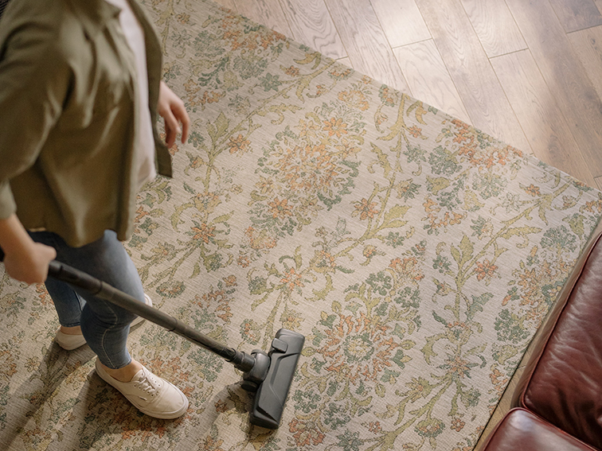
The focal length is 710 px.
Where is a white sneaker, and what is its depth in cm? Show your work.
Location: (80, 340)
Endpoints: (59, 344), (152, 305)
Size in pixels = √((152 − 59)² + (344 − 305)²) = 101 px
Actual size ≈ 27.3 cm
Distance = focal length × actual size / size in pixels = 710 × 27.3 / 101 = 191.9 cm
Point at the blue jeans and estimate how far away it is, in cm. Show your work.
Location: (89, 306)
Endpoints: (57, 235), (119, 367)
Size in pixels = √((119 − 57)² + (367 − 235)²) = 146 px
Actual size ≈ 30.7 cm
Distance = focal length × actual size / size in pixels = 710 × 30.7 / 146 = 149.3 cm
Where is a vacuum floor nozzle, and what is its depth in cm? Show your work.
Location: (276, 379)
Endpoints: (261, 426), (292, 331)
Size in pixels = √((292 − 261)² + (426 − 331)²) = 100 px
Actual size ≈ 26.8 cm
Distance = focal length × actual size / size in pixels = 710 × 26.8 / 100 = 190.3 cm
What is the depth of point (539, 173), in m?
2.23
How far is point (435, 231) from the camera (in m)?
2.13
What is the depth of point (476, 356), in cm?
200.2
